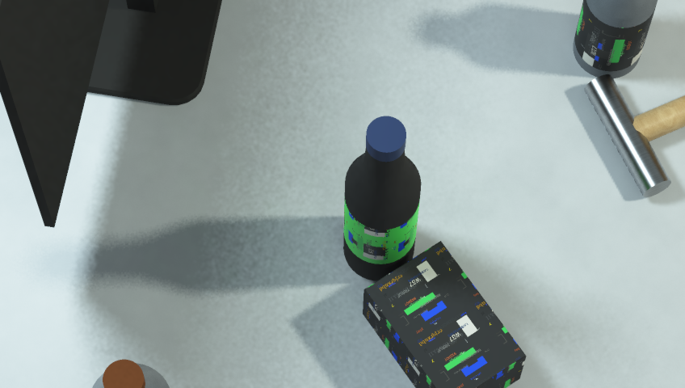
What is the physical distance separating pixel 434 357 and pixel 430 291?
5.6 cm

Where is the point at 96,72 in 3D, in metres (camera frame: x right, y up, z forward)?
(-0.215, 0.106, 1.795)

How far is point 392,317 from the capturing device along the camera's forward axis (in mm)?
1656

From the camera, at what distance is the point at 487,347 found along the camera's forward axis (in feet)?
5.40

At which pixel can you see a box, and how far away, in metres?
[441,326], 1.653 metres

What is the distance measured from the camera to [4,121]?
178.7cm

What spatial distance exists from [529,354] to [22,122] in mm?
486

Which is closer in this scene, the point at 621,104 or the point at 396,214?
the point at 396,214

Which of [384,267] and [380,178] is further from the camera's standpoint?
[384,267]

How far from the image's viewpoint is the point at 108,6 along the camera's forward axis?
182.1cm

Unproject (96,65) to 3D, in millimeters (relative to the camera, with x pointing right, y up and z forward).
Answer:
(-215, 113, 1798)

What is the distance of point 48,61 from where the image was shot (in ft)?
5.03

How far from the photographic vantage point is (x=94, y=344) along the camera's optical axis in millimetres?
1708

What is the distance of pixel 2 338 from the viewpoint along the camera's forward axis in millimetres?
1710

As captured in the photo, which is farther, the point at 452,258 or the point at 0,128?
the point at 0,128

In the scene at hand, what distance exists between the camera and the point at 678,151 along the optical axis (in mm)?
1781

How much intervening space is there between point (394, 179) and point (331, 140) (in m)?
0.22

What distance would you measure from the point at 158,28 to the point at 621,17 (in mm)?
408
